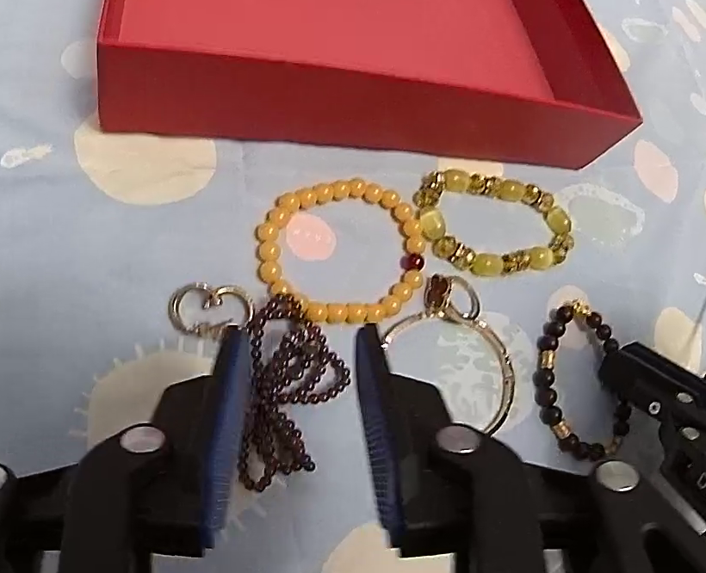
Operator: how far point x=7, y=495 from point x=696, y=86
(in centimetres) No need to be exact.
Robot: Approx. 52 cm
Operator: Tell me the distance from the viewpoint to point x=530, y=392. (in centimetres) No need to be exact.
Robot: Approx. 21 cm
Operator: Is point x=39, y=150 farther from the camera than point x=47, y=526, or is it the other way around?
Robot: Point x=39, y=150
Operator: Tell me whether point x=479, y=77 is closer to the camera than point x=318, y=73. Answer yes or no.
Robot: No
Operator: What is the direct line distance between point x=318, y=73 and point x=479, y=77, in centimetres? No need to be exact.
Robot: Approx. 13 cm
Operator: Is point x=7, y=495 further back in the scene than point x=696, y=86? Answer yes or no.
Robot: No
